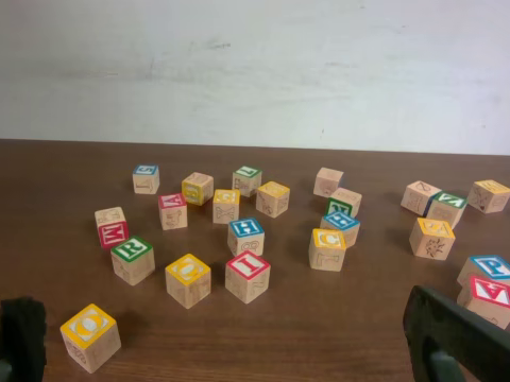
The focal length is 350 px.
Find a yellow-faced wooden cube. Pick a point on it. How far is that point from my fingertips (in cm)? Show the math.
Where the fingertips would meet: pixel (210, 313), depth ≈ 9.5 cm
Yellow-faced wooden cube: pixel (188, 272), depth ≈ 30.9 cm
Ahead = object depth - fingertip depth = 30.9 - 9.5 = 21.4 cm
Right of the fingertips ≈ -2.2 cm
Down from the fingertips ≈ 3.8 cm
Total distance = √(ahead² + right² + down²) = √(21.4² + (-2.2)² + 3.8²) = 21.8 cm
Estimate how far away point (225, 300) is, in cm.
32.0
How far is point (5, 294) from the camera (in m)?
0.33
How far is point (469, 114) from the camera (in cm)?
57.4
